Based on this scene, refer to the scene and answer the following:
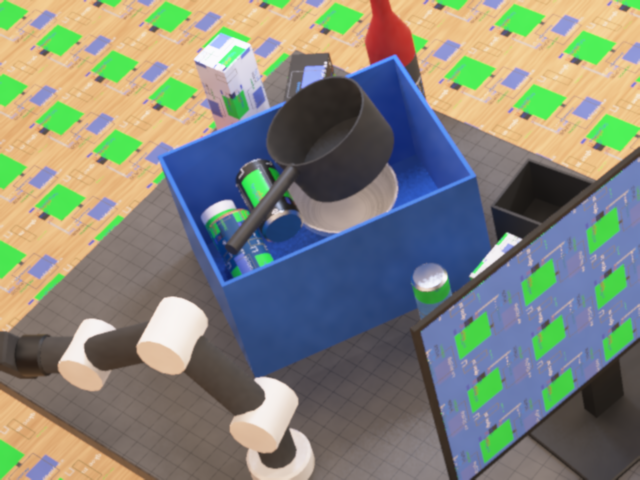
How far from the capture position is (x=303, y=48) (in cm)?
467.3

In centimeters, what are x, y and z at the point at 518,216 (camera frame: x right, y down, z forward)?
(29.7, -3.5, 297.4)

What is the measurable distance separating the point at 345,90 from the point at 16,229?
1.635 meters

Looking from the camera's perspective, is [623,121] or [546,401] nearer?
[546,401]

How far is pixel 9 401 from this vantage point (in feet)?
13.572

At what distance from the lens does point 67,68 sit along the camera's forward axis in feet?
15.724

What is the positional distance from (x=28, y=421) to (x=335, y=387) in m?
1.316

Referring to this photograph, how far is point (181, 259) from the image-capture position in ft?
10.415

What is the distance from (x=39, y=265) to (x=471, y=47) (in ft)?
3.620

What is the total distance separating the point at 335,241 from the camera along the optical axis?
2.846 metres

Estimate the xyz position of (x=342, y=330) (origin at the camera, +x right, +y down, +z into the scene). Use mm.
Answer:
(34, 136, 2982)

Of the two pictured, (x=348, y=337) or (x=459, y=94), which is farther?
(x=459, y=94)

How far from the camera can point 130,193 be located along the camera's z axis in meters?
4.469

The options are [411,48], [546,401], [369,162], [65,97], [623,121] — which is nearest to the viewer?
[546,401]

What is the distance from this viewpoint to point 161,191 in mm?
3284

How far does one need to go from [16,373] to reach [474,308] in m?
0.825

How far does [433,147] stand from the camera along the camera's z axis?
3.053 metres
